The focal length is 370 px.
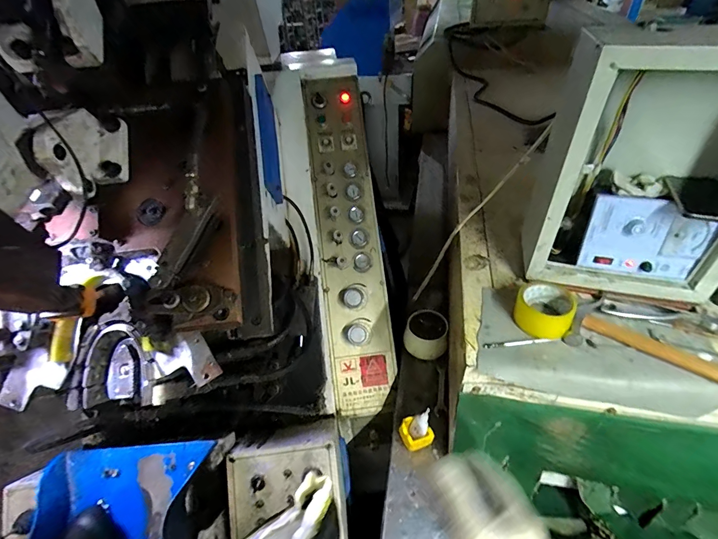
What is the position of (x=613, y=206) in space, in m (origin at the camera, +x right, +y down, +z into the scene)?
(0.437, -0.107, 0.637)

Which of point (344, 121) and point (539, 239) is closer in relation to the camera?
point (539, 239)

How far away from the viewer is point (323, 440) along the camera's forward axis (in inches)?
31.15

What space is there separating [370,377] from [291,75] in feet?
3.02

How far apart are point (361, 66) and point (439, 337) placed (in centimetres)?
172.1

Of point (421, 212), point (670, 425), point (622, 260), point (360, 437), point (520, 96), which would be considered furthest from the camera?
point (520, 96)

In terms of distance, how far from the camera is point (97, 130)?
1.907ft

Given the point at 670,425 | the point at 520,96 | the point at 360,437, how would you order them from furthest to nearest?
the point at 520,96 → the point at 360,437 → the point at 670,425

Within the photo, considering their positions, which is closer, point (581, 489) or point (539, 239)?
point (539, 239)

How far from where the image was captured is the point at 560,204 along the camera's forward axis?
24.24 inches

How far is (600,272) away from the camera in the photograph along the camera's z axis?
2.290ft

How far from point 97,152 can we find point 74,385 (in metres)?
0.38

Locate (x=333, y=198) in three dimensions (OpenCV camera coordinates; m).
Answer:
(-0.074, -0.203, 1.064)

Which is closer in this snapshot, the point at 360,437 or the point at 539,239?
the point at 539,239

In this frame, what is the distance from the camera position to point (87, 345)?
62.9 centimetres

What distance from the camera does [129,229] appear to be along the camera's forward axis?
1.953 feet

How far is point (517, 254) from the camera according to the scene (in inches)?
30.84

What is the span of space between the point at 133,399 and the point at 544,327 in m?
0.72

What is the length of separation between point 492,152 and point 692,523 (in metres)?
1.05

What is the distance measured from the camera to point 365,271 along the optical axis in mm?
1055

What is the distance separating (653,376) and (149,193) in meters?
0.82

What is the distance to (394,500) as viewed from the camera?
0.78m

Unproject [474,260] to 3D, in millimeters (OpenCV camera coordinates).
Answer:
(250, -18, 801)
